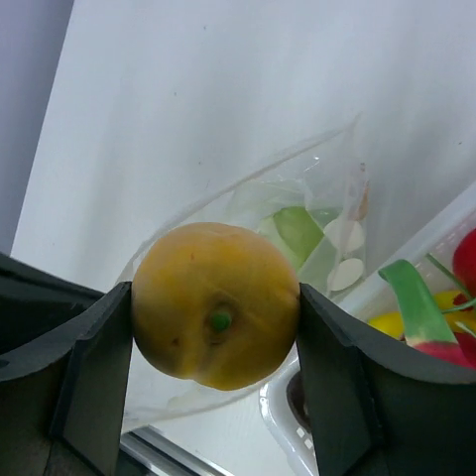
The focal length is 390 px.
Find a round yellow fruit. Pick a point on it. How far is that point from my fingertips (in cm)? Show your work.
Where the fingertips would meet: pixel (215, 292), depth ~ 14.9 cm
Round yellow fruit: pixel (217, 290), depth ~ 11.8 cm
Ahead = object depth - fingertip depth = 11.8 - 14.9 = -3.1 cm
Right of the fingertips ~ 0.1 cm
Down from the fingertips ~ -0.5 cm
Straight-line distance = sqrt(ahead**2 + right**2 + down**2) = sqrt((-3.1)**2 + 0.1**2 + (-0.5)**2) = 3.1 cm
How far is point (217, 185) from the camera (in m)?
0.477
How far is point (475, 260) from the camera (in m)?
0.278
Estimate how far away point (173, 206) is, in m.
0.504
